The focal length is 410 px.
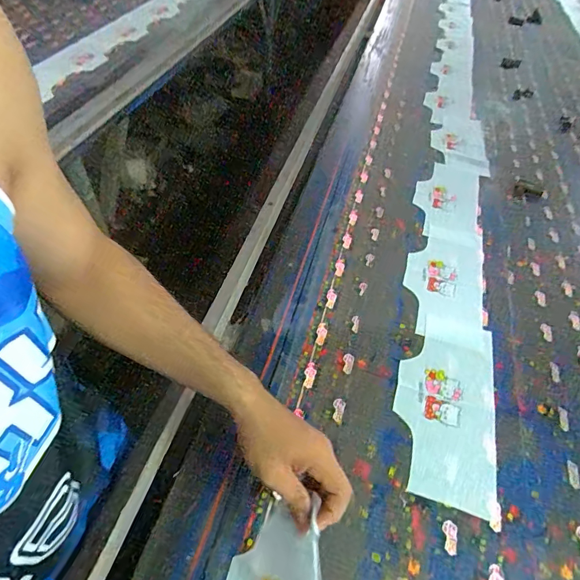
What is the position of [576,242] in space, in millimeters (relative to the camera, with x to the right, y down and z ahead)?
(604, -100, 857)

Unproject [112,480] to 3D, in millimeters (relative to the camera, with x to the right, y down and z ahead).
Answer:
(-198, 212, 452)

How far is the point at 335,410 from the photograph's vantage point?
565 millimetres

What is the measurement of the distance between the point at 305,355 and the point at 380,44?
1511 mm

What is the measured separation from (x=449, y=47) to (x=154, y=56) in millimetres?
1161

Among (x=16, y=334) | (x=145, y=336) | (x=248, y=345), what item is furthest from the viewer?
(x=248, y=345)

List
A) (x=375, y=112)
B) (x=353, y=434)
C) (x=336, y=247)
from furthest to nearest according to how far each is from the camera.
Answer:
(x=375, y=112) > (x=336, y=247) > (x=353, y=434)

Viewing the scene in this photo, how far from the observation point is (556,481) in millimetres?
516

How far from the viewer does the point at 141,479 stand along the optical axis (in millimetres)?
464

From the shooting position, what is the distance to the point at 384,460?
20.57 inches

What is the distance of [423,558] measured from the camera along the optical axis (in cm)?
45.2

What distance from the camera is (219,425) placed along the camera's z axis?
1.606 ft

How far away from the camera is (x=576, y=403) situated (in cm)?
59.4

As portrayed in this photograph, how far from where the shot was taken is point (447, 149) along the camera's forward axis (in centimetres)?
109.1

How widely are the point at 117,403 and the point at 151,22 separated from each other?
156.3 cm

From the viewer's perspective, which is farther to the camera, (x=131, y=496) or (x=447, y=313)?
(x=447, y=313)

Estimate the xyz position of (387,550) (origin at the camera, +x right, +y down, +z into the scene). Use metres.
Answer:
(0.109, 0.290, 0.454)

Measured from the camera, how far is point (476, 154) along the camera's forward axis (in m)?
1.073

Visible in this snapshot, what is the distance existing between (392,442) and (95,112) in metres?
1.339

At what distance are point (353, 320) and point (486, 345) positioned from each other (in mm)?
212

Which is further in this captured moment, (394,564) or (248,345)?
(248,345)

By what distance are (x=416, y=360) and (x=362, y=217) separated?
351 mm

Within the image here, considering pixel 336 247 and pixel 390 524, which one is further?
pixel 336 247
